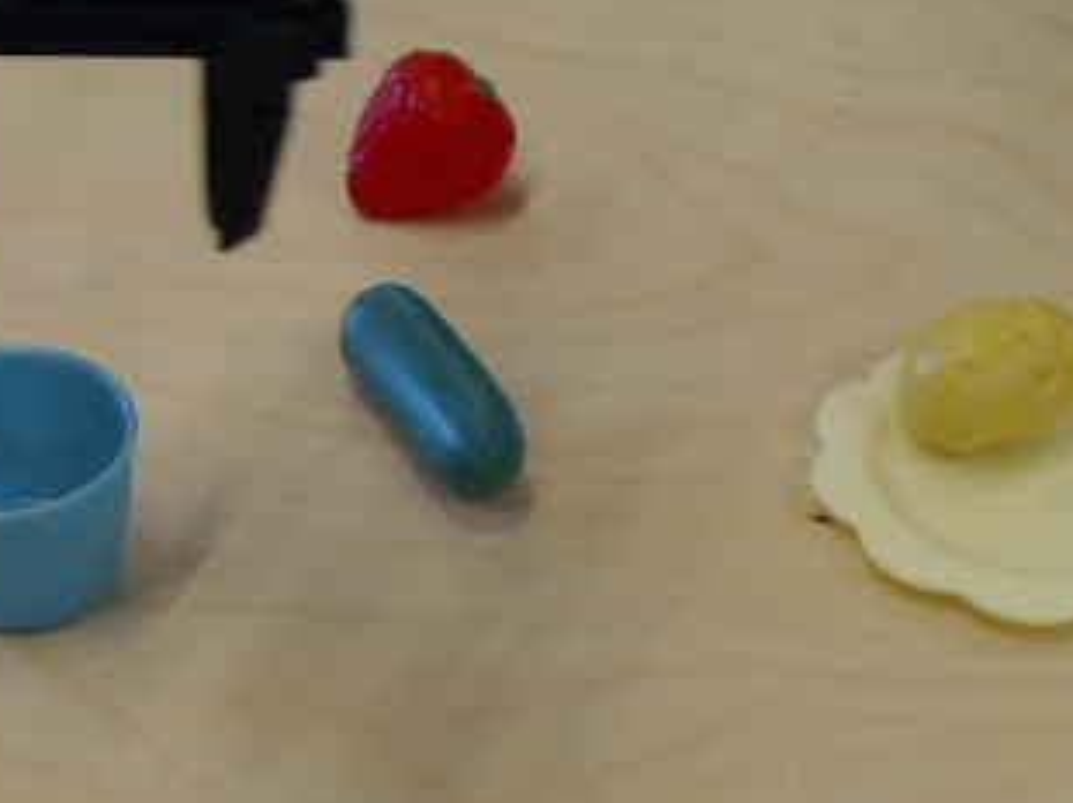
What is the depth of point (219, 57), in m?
0.384
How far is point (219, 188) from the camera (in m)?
0.407
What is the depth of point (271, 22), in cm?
38.1
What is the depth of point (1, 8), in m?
0.387
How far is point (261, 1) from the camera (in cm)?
38.3
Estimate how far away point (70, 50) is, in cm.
39.3
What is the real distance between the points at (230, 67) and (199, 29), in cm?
1.1
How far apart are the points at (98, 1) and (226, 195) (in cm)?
4.4
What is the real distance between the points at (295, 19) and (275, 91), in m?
0.014
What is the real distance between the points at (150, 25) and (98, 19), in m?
0.010
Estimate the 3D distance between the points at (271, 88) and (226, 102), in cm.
0.9
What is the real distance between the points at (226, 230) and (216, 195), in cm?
0.9
